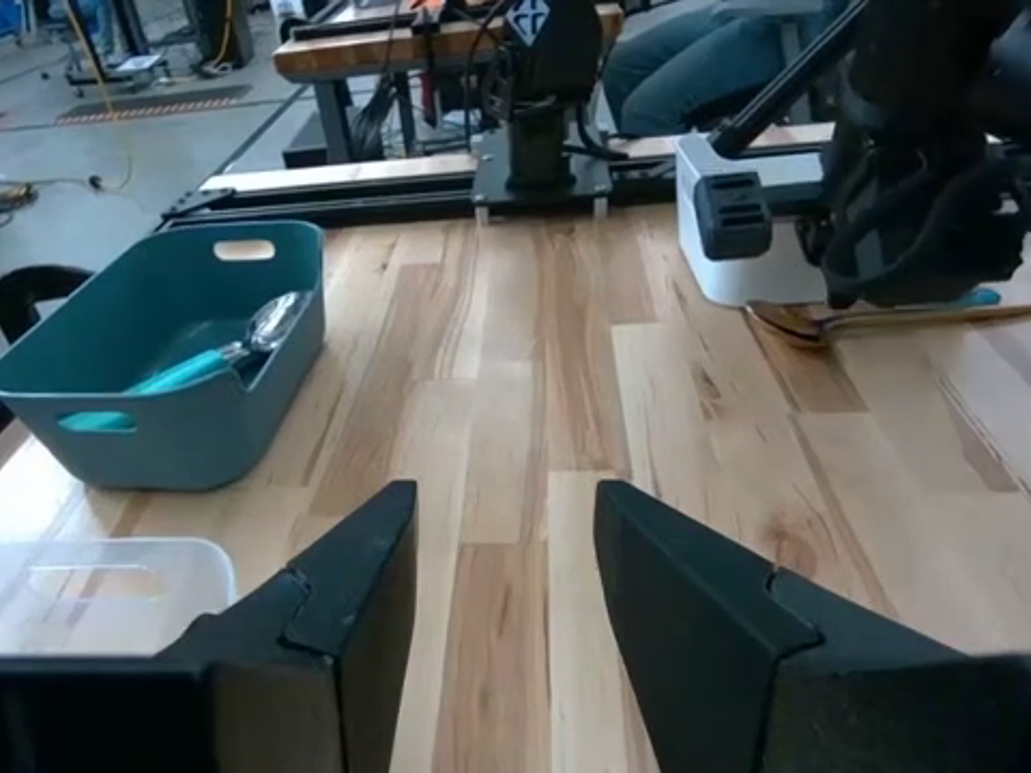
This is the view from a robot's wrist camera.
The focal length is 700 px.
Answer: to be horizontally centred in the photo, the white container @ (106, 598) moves right.
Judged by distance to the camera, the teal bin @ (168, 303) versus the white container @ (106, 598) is farther.
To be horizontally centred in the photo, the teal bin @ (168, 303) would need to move right.
